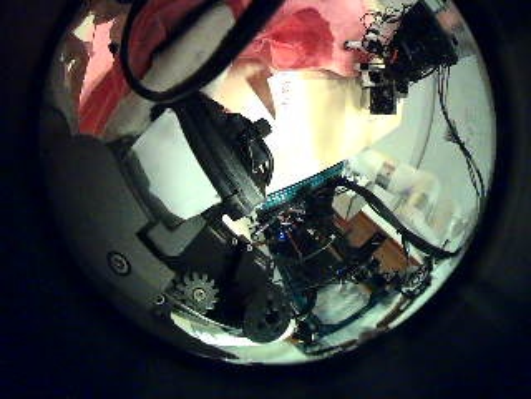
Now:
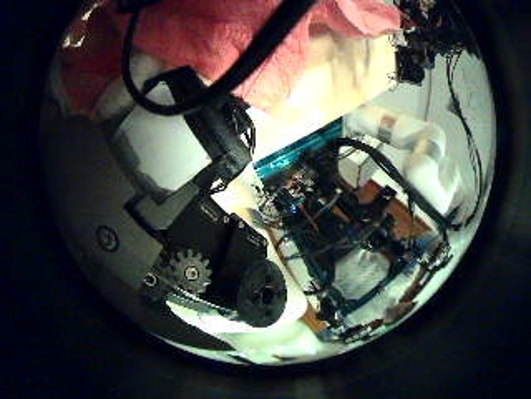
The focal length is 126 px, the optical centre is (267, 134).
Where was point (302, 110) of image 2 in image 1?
[310, 154]
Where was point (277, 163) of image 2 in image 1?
[275, 197]
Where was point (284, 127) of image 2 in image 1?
[290, 169]
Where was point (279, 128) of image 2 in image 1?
[285, 170]
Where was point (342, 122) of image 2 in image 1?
[343, 162]
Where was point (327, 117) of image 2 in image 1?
[332, 161]
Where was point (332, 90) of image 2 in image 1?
[341, 136]
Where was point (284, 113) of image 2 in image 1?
[293, 157]
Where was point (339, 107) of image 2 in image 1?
[344, 151]
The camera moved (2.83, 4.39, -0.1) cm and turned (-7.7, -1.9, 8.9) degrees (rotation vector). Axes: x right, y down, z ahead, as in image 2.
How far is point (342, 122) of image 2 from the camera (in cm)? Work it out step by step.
Same point in image 1: (343, 162)
Lens distortion: too large to triangulate
Estimated depth ~ 37.8 cm
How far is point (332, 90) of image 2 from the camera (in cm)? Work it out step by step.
Same point in image 1: (341, 136)
Lens distortion: too large to triangulate
Estimated depth ~ 26.4 cm
